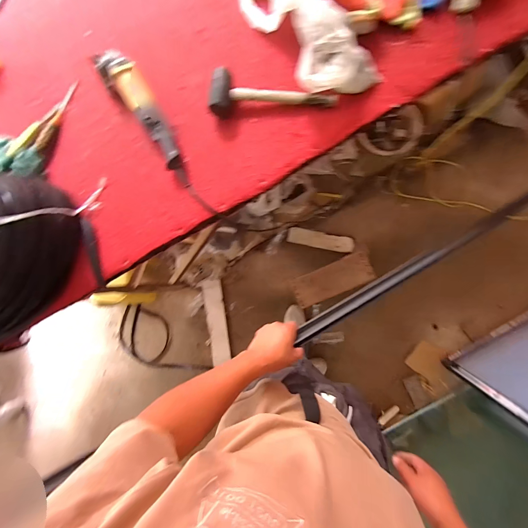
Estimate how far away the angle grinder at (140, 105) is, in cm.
67.0
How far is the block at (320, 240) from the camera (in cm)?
138.6
